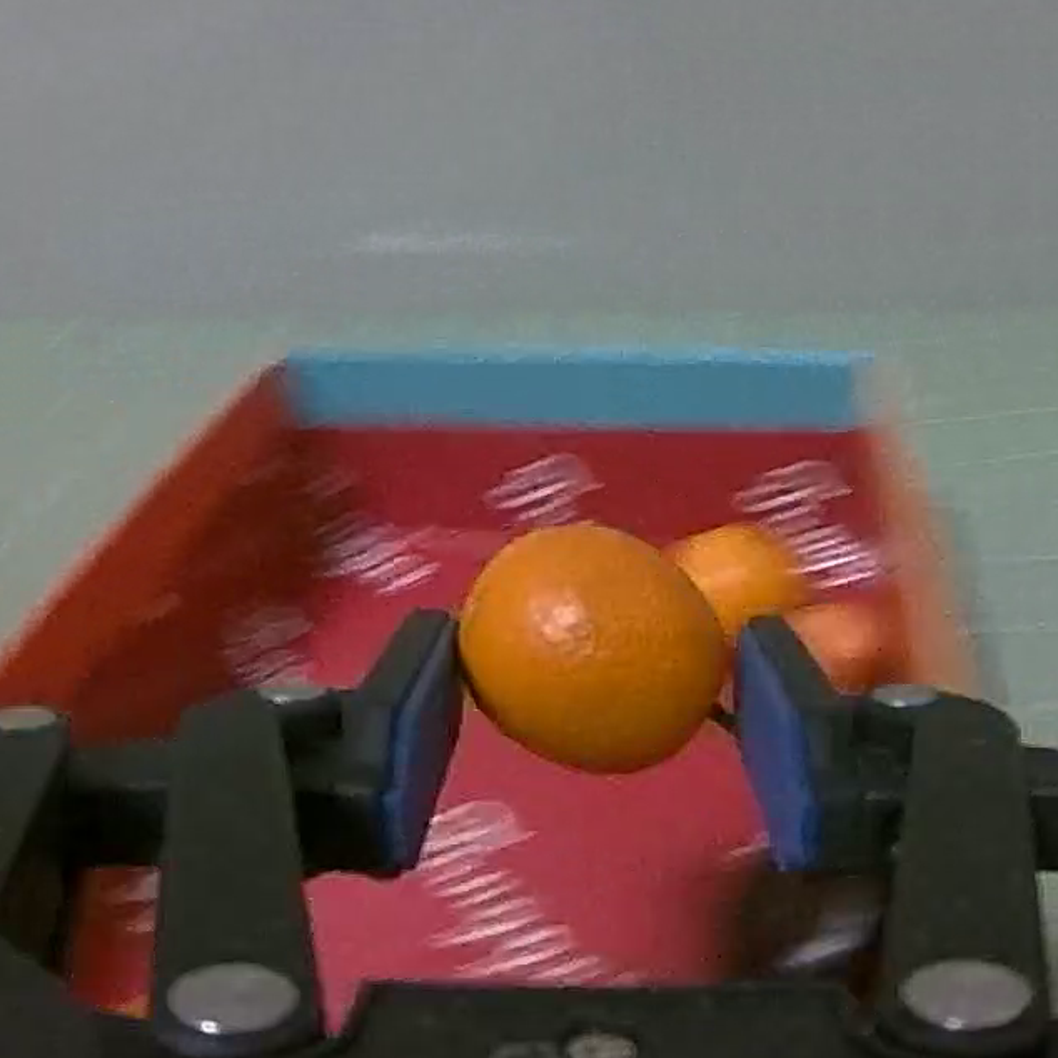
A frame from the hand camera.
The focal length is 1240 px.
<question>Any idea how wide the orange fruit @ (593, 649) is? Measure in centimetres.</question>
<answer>Approx. 3.2 cm</answer>
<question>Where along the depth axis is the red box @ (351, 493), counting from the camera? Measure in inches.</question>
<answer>Approx. 13.8 in</answer>
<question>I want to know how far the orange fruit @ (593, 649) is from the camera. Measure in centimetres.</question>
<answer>Approx. 13.7 cm</answer>
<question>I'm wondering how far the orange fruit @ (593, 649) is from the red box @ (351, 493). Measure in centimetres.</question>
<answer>Approx. 22.5 cm</answer>
